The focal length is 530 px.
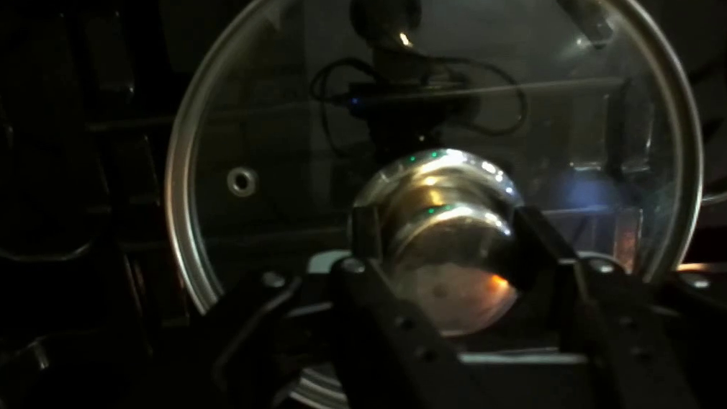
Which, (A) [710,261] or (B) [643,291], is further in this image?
(A) [710,261]

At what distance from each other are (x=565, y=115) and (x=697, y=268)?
15.3 centimetres

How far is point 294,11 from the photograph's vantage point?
0.17 meters

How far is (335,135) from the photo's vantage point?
193 mm

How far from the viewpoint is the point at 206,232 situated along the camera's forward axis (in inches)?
7.86

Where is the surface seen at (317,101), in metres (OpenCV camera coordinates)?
(-0.016, -0.037, 0.187)

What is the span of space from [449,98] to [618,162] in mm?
70

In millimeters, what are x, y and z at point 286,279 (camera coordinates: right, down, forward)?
(-17, 17, 119)

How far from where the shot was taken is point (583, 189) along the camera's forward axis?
0.21m

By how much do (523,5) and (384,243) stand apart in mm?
91

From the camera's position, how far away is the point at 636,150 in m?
0.20

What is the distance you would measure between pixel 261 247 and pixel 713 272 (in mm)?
238

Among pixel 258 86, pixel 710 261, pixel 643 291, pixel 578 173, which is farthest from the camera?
pixel 710 261

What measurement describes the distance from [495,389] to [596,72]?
0.449ft

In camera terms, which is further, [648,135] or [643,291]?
[648,135]

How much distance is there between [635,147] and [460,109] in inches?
2.63

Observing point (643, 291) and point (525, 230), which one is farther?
point (525, 230)

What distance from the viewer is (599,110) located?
0.637 feet

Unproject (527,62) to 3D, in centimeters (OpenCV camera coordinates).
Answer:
(5.7, -5.0, 18.6)

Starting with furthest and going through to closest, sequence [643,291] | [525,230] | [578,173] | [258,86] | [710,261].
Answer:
[710,261], [578,173], [258,86], [525,230], [643,291]

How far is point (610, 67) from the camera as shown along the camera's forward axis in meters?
0.18

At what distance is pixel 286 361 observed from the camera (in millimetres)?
118

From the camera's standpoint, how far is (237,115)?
0.605 ft
